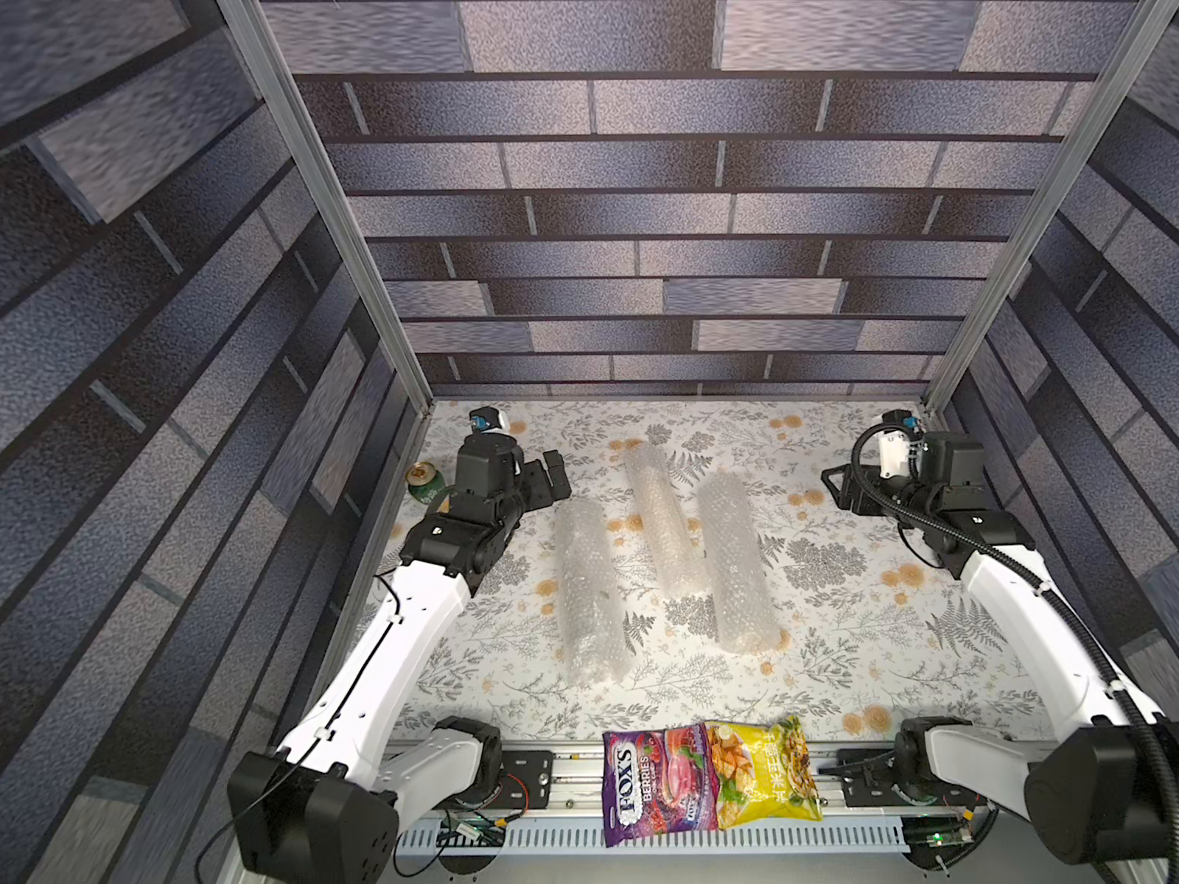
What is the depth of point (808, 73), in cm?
78.1
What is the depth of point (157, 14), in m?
0.596
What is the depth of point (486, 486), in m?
0.571
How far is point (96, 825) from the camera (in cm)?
53.6
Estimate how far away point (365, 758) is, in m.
0.408
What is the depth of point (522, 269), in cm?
102.2
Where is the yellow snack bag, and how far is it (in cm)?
(764, 773), 72.4 cm
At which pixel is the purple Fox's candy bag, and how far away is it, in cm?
(656, 781), 73.0 cm
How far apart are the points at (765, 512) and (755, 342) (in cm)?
37.2
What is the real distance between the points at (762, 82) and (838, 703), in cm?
94.6
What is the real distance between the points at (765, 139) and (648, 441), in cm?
59.9
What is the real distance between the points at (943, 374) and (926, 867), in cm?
91.4
